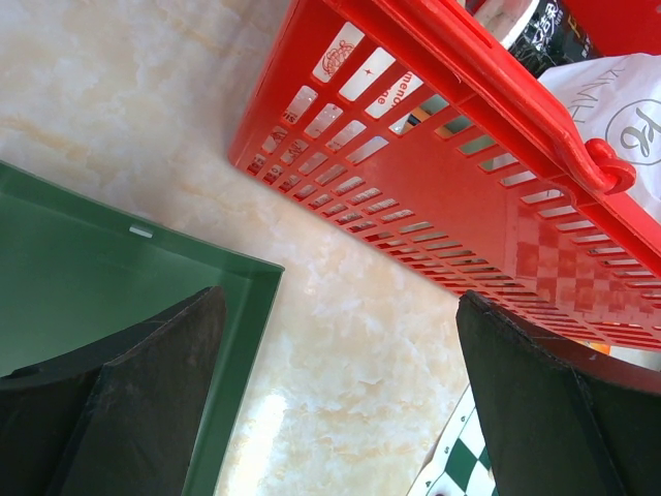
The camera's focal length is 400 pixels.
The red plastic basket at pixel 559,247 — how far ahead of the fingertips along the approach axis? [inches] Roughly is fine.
3 inches
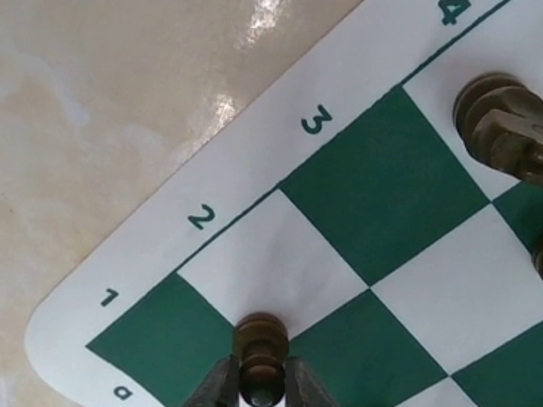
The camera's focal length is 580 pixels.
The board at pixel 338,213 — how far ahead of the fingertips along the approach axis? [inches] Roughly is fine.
1 inch
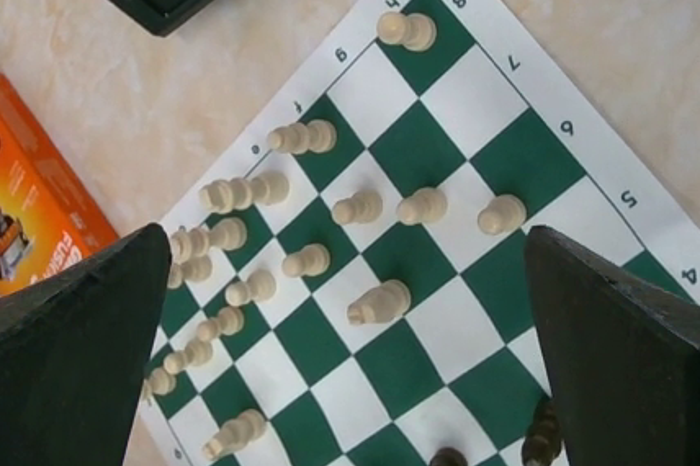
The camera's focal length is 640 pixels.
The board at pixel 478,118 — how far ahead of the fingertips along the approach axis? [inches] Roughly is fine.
4 inches
